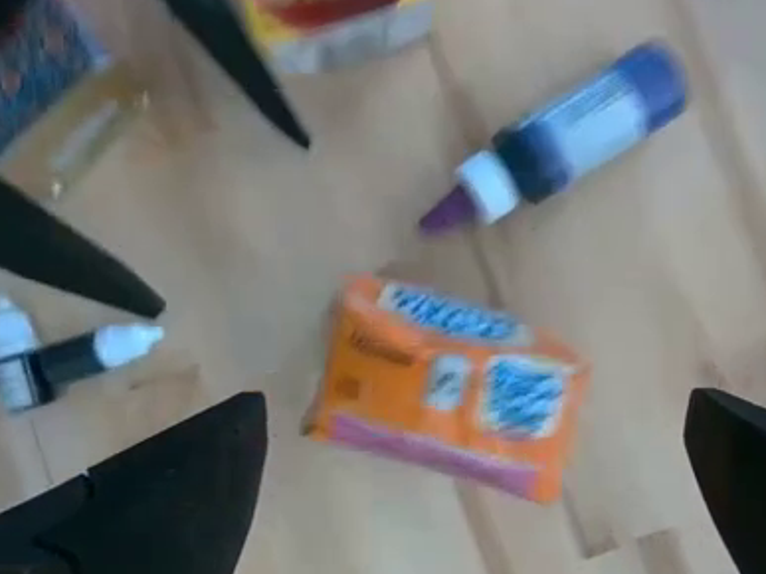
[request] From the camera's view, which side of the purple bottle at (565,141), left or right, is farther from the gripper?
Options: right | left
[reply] right
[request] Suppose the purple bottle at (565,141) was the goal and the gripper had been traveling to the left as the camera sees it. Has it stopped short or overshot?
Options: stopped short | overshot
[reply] overshot
